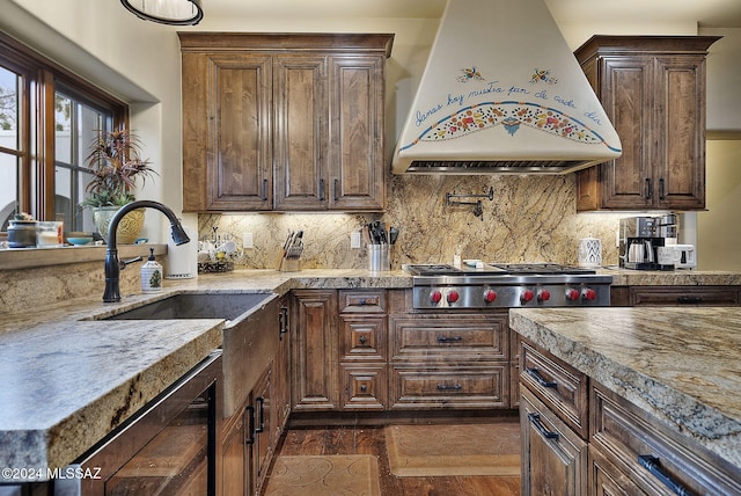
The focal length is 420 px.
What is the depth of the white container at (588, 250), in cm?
324.8
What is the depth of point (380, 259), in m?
3.05
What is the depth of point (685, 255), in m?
3.01
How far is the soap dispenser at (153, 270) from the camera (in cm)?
198.1
